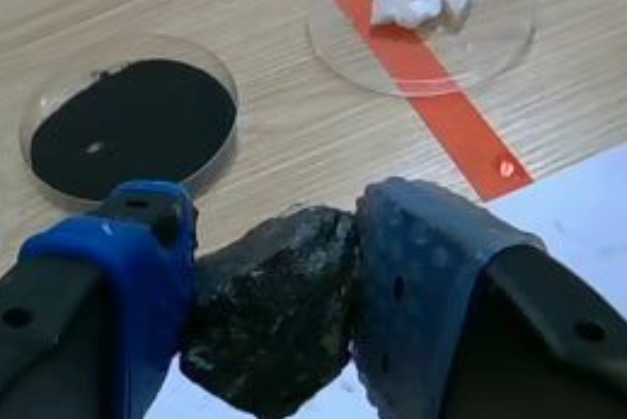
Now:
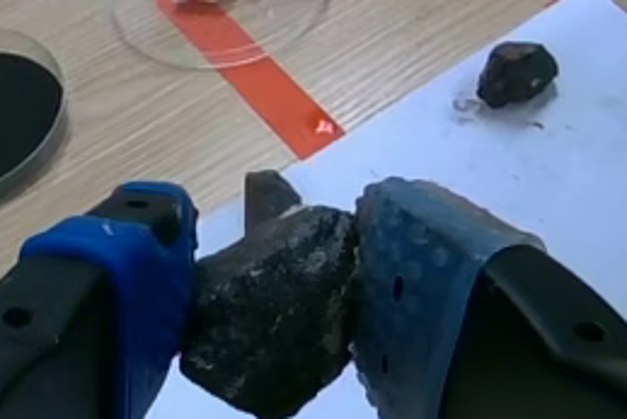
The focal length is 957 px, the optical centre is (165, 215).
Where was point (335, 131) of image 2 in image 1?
[521, 178]
